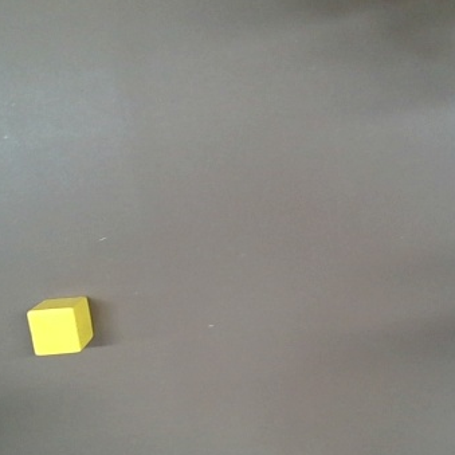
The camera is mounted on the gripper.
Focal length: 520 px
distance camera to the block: 0.536 m
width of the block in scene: 0.068 m
